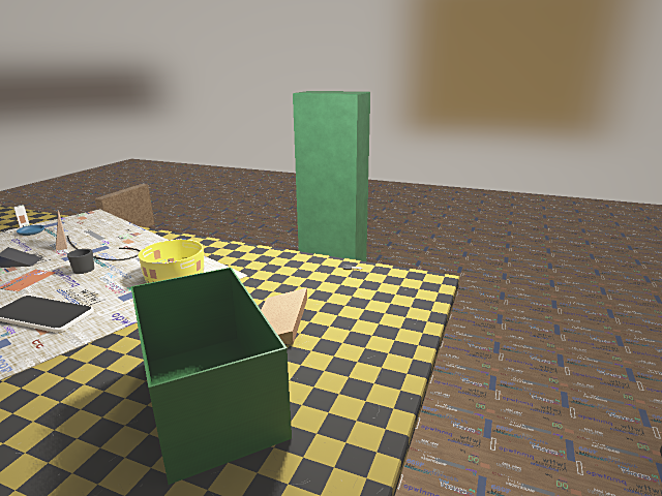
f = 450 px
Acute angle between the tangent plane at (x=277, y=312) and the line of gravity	72°
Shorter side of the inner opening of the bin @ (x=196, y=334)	12.9 cm
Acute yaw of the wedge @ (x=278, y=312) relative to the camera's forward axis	6°
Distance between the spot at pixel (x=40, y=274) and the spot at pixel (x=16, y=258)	9.0 cm
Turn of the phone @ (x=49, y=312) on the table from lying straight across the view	17°
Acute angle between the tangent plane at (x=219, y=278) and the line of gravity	0°
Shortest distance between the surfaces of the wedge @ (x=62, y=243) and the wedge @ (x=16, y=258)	3.9 cm
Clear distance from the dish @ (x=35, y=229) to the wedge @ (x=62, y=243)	10.4 cm
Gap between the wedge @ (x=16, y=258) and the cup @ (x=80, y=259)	10.0 cm
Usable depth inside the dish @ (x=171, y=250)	5.0 cm
